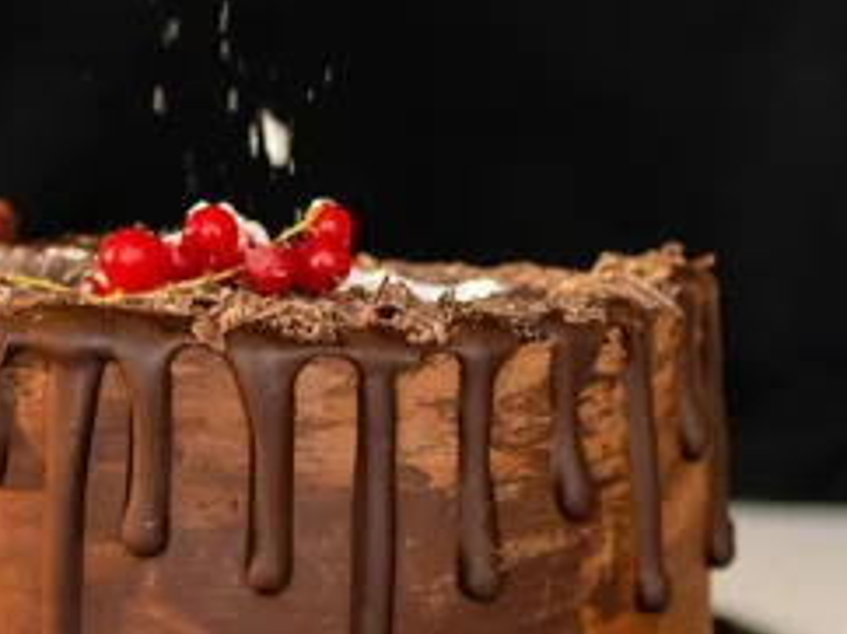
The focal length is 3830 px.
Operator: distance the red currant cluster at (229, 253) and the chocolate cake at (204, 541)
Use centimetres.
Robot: 6.5 cm
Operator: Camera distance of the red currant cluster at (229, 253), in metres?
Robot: 0.704 m
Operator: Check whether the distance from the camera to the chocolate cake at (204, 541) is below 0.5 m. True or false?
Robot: false
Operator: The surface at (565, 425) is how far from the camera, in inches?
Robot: 26.5 in
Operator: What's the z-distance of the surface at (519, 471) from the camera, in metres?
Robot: 0.673 m
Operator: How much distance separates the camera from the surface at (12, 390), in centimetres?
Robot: 66.8 cm
